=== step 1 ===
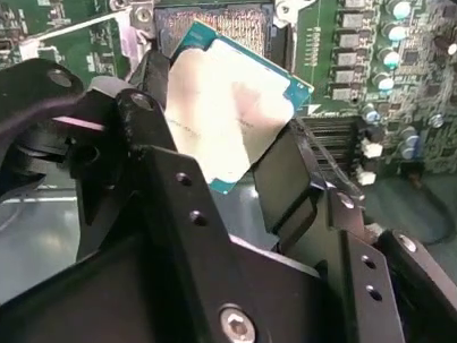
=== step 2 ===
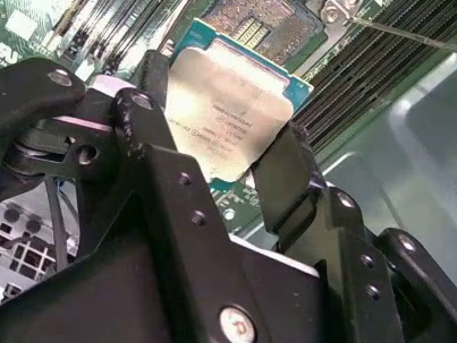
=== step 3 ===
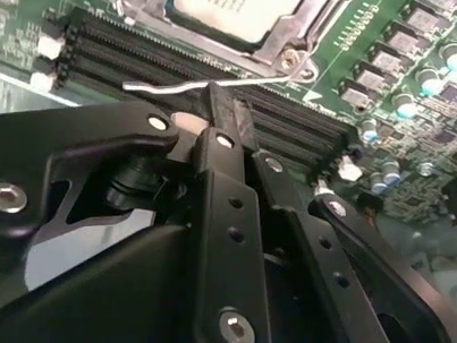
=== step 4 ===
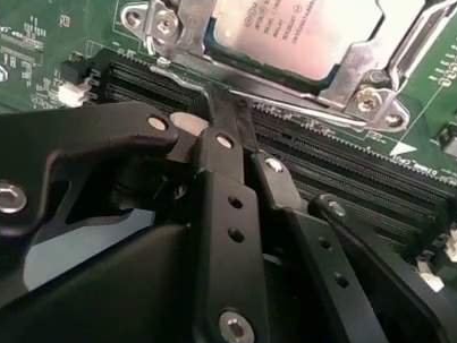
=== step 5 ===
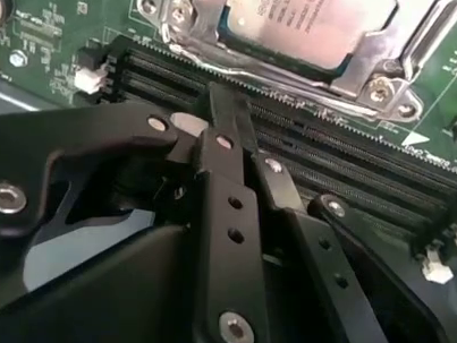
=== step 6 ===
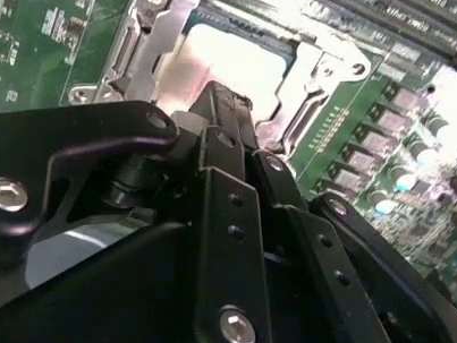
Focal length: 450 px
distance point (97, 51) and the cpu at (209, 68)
1.7in

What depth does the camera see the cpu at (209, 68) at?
6.5in

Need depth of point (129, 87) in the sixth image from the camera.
6.6in

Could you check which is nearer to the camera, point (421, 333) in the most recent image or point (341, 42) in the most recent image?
point (421, 333) in the most recent image

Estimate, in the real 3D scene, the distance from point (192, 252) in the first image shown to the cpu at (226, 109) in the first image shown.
3.1in

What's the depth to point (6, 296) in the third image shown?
2.6in

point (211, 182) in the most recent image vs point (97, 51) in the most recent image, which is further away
point (97, 51) in the most recent image

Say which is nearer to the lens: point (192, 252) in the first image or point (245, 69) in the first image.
point (192, 252) in the first image

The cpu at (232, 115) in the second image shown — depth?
5.7in

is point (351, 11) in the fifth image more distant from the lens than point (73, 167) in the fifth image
yep

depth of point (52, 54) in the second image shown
9.0in

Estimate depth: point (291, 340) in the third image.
3.1in

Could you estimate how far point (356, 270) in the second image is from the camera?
3.7in

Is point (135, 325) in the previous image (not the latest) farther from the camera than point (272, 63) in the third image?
nope

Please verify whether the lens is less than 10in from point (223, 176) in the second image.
yep

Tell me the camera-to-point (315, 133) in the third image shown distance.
8.8in

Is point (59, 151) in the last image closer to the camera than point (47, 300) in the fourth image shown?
nope

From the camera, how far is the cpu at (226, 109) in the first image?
5.6in

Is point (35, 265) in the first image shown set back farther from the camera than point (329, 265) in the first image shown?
yep

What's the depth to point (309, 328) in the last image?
3.2in

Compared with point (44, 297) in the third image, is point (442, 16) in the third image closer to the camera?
nope

